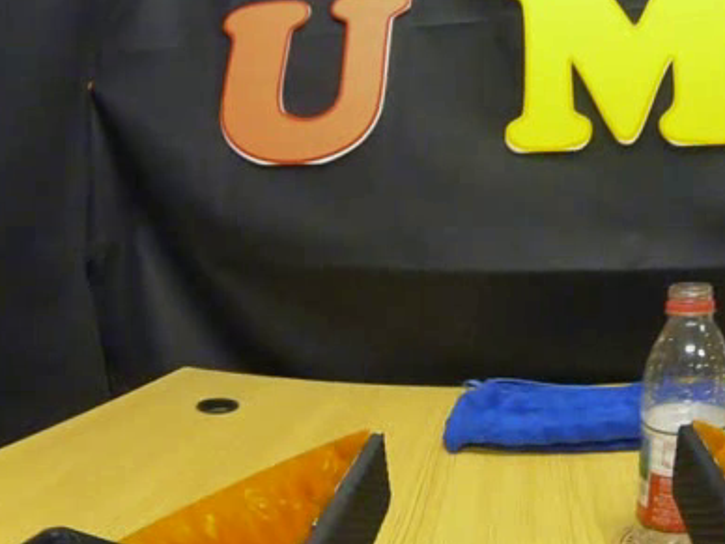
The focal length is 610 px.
By my estimate, point column 593, row 195 is 688mm from the camera.
The estimated depth of point column 55, row 159 from the camera is 911mm.
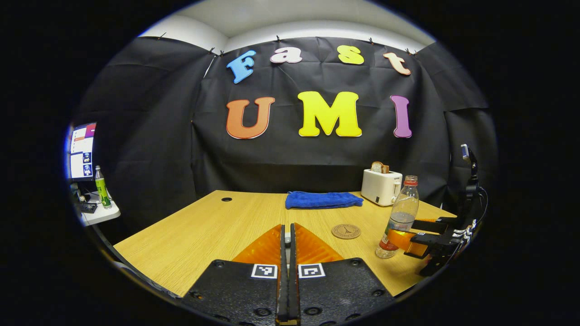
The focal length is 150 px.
By my estimate, point column 205, row 117 is 808mm from the camera.
The estimated depth of point column 230, row 254 from the camera is 262mm.
